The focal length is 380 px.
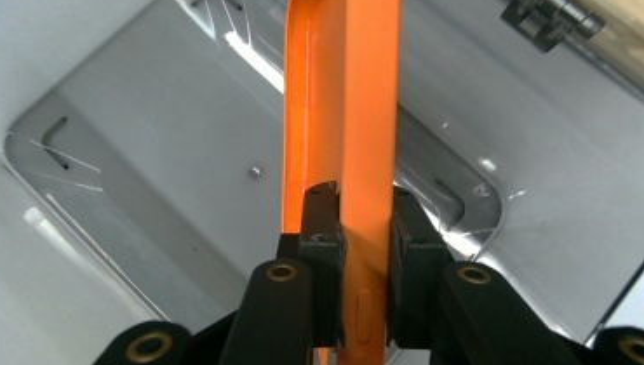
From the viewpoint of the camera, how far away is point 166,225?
19.0cm

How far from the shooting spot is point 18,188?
0.191 metres

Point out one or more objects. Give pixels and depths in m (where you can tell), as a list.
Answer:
- metal hinge (549,14): 0.112 m
- orange phone case (345,141)

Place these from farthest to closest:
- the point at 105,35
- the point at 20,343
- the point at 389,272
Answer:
the point at 105,35, the point at 20,343, the point at 389,272

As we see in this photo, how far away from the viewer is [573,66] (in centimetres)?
21.8

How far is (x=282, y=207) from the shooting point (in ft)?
0.601

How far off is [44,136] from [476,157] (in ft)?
0.752

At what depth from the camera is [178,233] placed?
18.9 centimetres

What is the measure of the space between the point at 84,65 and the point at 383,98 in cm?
19.6

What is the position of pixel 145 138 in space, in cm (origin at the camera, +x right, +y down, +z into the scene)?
(-9.3, -2.3, 19.8)

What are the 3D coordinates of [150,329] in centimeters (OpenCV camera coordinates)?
(-2.7, 2.3, 5.8)

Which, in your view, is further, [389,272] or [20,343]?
[20,343]

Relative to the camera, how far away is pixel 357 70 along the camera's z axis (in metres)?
0.076

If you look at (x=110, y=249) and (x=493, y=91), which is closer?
(x=110, y=249)

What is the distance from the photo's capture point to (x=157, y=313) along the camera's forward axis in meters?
0.182

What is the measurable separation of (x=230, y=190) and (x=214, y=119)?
4.0 centimetres

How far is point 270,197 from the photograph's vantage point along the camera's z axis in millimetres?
195

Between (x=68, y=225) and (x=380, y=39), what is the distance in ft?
0.611
